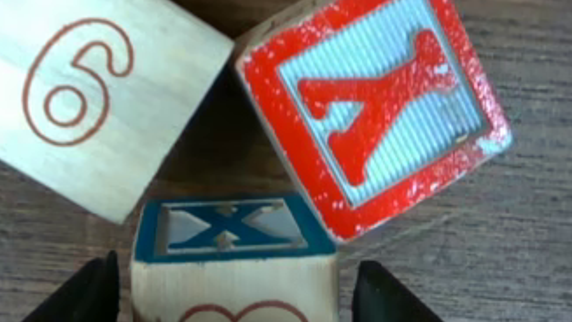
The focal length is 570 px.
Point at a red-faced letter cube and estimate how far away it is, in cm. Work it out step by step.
Pixel: (375, 98)
Edge pixels: (276, 148), (471, 44)
Span in pixels = √((471 - 276)² + (148 - 44)²) = 221 px
Physical span ≈ 3.0 cm
Depth = focal length · physical span / span in pixels = 570 · 3.0 / 221 = 7.7 cm
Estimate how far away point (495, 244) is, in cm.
11.4
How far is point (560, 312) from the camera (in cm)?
11.7
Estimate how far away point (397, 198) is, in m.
0.079
